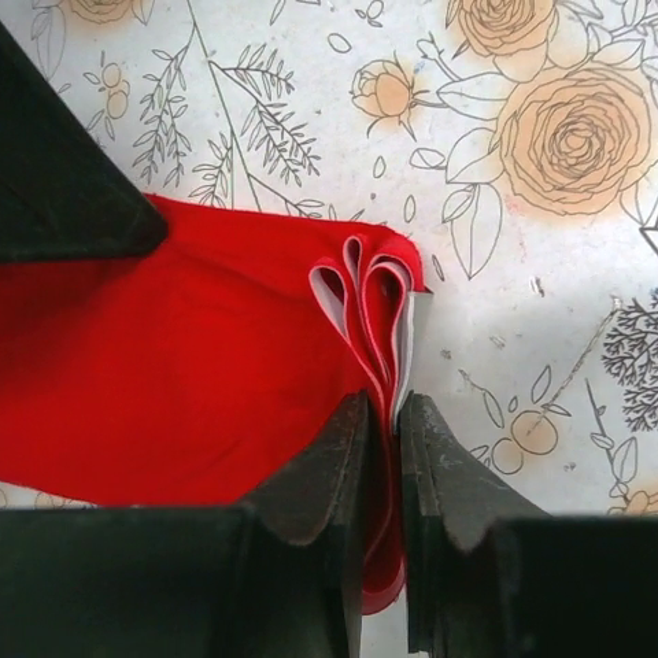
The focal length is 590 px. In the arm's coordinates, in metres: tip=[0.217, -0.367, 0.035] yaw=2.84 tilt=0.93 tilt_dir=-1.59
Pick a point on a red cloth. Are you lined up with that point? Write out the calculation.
Red cloth: at (143, 376)
Spot straight below the gripper: (420, 400)
Error right in the image ≈ -0.088 m
Error up in the image ≈ 0.005 m
Image right, in the arm's axes = (cos(yaw), sin(yaw)) = (cos(2.84), sin(2.84)) = (-0.955, 0.297)
Image up, in the arm's axes = (-sin(yaw), cos(yaw)) = (-0.297, -0.955)
Move = error right × image right + error up × image up = -0.088 × (-0.955, 0.297) + 0.005 × (-0.297, -0.955) = (0.083, -0.031) m
Goal = tip + move = (0.217, -0.367) + (0.083, -0.031) = (0.300, -0.398) m
Length of the move = √(0.083² + (-0.031)²) = 0.089 m
Lined up (within 0.02 m)? 0.089 ≥ 0.02, so no
